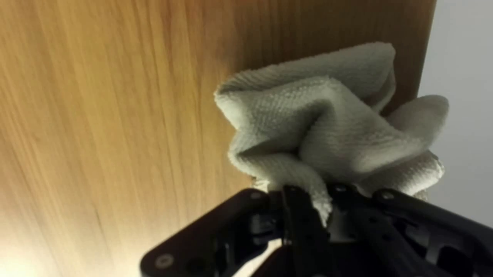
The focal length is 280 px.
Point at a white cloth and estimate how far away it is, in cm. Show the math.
Location: (331, 123)
Endpoints: (230, 161), (448, 107)
Size in pixels = √((448 − 230)² + (161 − 107)²) = 225 px
Real size ≈ 11.3 cm
Depth = focal length × real size ÷ size in pixels = 280 × 11.3 ÷ 225 = 14.1 cm
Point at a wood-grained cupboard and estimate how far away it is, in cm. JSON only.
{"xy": [116, 115], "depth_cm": 16.7}
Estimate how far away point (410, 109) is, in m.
0.143
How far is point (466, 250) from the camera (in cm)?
9.4
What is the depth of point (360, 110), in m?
0.128
